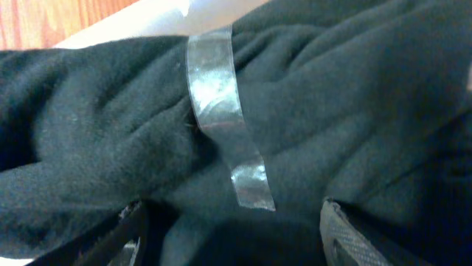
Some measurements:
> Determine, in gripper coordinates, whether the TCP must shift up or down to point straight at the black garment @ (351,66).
up
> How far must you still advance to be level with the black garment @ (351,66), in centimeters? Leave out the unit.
2.4
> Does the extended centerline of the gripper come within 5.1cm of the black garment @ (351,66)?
nope
